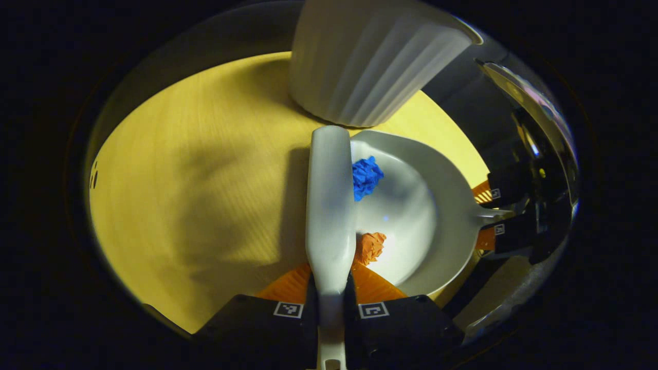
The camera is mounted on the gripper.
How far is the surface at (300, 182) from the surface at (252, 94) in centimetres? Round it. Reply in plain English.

Between the surface at (300, 182) and the surface at (252, 94), the distance is 17 cm.

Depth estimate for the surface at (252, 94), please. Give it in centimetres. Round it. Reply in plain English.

Along the camera's viewing axis, the surface at (252, 94) is 18 cm out.

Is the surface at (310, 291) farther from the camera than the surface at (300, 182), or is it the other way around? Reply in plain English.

Given the surface at (310, 291) and the surface at (300, 182), the farther one from the lens is the surface at (300, 182).

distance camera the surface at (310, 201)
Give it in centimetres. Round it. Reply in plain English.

The distance between the camera and the surface at (310, 201) comes out to 11 cm.

